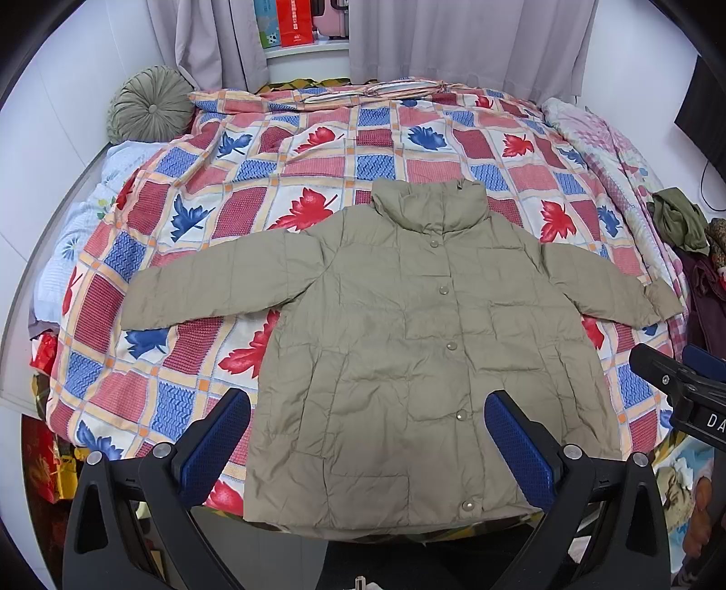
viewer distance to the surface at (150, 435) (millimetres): 349
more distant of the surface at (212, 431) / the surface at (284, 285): surface at (284, 285)
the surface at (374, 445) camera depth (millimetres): 327
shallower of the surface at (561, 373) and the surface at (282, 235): surface at (561, 373)
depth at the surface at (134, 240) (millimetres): 473
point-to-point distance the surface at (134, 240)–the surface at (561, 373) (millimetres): 900
